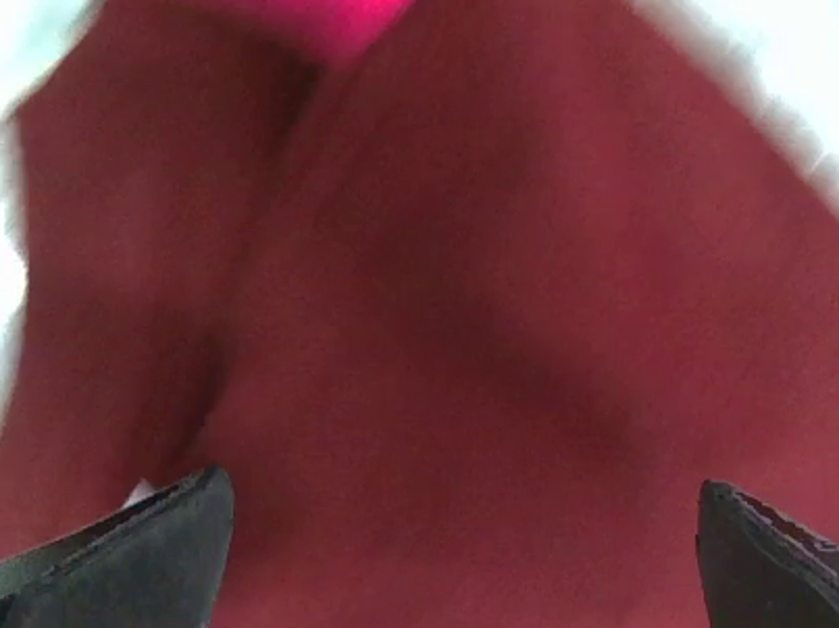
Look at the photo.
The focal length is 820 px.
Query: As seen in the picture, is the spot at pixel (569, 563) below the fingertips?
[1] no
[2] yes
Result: [2] yes
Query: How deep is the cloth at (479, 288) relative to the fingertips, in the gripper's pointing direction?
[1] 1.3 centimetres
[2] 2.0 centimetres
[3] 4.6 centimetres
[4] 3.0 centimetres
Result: [4] 3.0 centimetres
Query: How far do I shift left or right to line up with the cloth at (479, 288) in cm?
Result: 0.3 centimetres to the right
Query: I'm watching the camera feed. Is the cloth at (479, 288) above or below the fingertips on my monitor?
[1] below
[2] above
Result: [2] above
